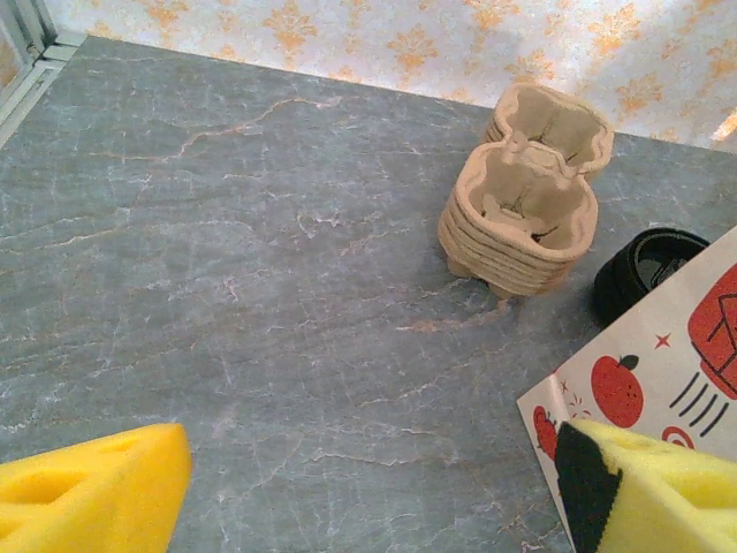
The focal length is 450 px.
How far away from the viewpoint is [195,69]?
0.495 meters

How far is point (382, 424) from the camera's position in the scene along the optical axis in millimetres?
314

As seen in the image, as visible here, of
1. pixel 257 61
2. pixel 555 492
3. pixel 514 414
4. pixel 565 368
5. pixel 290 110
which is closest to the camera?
pixel 565 368

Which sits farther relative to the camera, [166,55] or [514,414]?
[166,55]

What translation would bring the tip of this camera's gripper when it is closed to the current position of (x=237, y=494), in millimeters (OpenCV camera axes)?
(-78, 98, 182)

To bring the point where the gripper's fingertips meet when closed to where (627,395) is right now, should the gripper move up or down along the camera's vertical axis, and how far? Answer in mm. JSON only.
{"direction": "down", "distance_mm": 25}

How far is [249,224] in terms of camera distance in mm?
390

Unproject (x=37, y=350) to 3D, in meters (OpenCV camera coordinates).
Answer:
(-0.221, 0.050, 0.304)

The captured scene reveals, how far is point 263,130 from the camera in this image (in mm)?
459

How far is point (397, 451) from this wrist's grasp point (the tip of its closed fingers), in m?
0.229

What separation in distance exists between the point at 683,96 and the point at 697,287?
50.0 cm

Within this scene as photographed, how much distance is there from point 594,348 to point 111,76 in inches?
20.14

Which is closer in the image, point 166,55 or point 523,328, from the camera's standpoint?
point 523,328

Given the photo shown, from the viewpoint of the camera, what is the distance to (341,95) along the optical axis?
1.678ft

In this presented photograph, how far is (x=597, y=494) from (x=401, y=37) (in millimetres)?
534

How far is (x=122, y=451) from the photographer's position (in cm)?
7.8

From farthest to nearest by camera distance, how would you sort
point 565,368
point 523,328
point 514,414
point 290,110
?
point 290,110 > point 523,328 > point 514,414 > point 565,368

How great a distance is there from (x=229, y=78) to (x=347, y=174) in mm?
185

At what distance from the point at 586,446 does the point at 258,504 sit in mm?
246

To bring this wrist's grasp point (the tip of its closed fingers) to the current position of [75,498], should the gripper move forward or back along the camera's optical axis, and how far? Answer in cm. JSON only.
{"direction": "back", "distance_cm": 3.0}

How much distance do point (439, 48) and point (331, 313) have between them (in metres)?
0.354

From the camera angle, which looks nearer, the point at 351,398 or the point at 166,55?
the point at 351,398

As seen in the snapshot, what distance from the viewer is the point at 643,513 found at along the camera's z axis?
2.53 inches

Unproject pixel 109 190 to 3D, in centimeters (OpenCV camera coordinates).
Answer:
(-21.7, -7.5, 38.6)

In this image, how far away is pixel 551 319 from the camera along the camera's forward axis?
0.386 metres

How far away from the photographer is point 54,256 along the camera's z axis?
1.129 feet

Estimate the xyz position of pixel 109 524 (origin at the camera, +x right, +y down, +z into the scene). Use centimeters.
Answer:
(-3.9, 3.8, 6.9)
